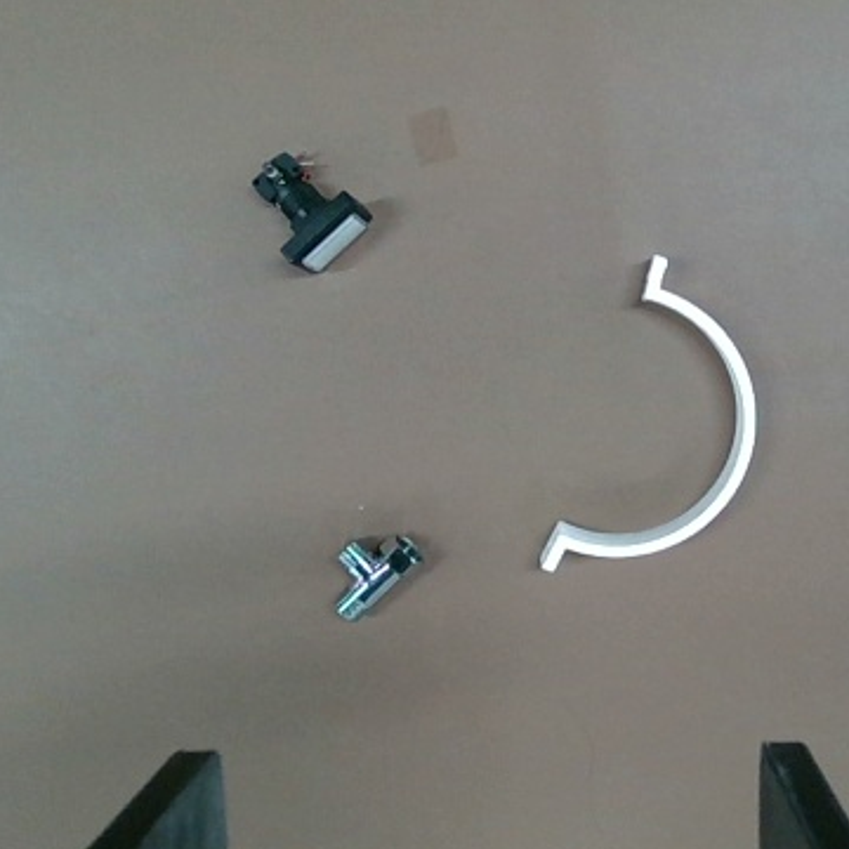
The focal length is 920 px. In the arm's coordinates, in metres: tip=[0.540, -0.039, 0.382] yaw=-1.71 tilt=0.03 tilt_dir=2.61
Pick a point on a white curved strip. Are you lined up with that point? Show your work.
White curved strip: at (581, 541)
Where the gripper would land: (546, 450)
Error right in the picture ≈ 0.020 m
Error up in the picture ≈ -0.052 m
Picture right, in the arm's axes = (cos(yaw), sin(yaw)) = (cos(-1.71), sin(-1.71)) = (-0.139, -0.990)
Picture up, in the arm's axes = (-sin(yaw), cos(yaw)) = (0.990, -0.139)
Move = error right * picture right + error up * picture up = 0.020 * (-0.139, -0.990) + (-0.052) * (0.990, -0.139) = (-0.054, -0.013) m
Target = tip + move = (0.540, -0.039) + (-0.054, -0.013) = (0.486, -0.052) m
Length of the move = sqrt((-0.054)^2 + (-0.013)^2) = 0.056 m
Lined up (within 0.02 m)? 0.056 >= 0.02, so no
